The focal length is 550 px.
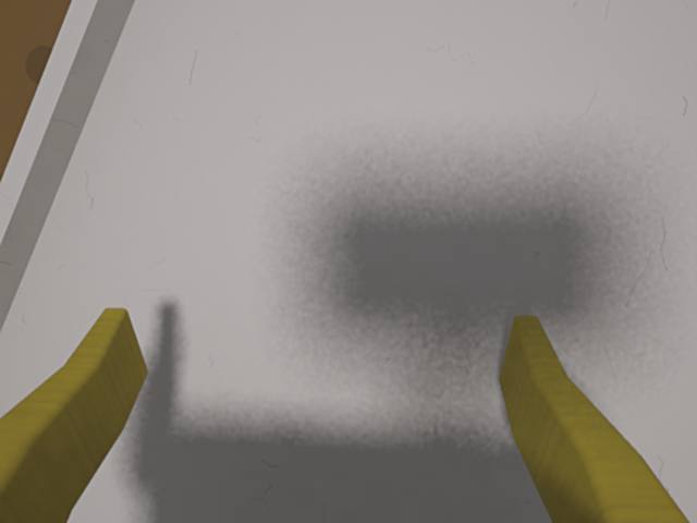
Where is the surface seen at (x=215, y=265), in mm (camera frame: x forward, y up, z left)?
(148, -1, 36)

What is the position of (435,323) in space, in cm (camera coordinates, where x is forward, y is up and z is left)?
(14.0, -1.6, -2.2)

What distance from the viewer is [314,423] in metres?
0.146

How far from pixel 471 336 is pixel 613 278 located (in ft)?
0.121

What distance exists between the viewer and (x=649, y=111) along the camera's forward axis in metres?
0.130

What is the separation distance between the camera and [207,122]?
0.147 meters

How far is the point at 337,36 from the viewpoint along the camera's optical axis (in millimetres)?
140

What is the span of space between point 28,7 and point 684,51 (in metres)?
0.174

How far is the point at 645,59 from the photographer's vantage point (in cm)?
13.0

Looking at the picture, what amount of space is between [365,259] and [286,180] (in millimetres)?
29

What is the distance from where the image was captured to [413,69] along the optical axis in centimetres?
13.8

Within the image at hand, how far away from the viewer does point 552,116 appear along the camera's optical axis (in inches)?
5.24

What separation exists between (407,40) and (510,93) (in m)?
0.029

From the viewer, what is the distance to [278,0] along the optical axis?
14.2 cm
